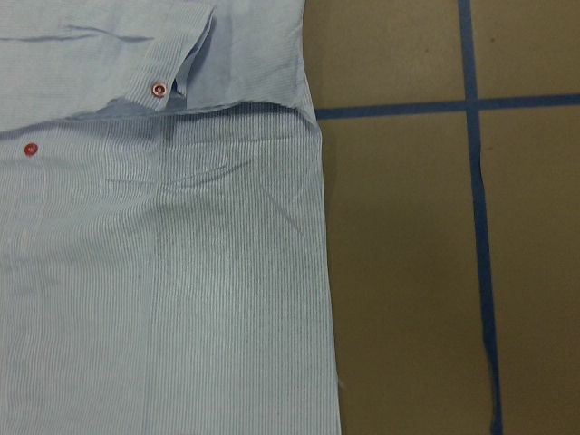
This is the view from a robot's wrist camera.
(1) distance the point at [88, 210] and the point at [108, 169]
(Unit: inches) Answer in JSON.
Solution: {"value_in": 1.6}
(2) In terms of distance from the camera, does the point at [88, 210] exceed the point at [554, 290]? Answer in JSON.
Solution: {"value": true}
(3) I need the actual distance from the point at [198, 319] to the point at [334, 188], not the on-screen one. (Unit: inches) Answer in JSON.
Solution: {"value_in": 6.2}
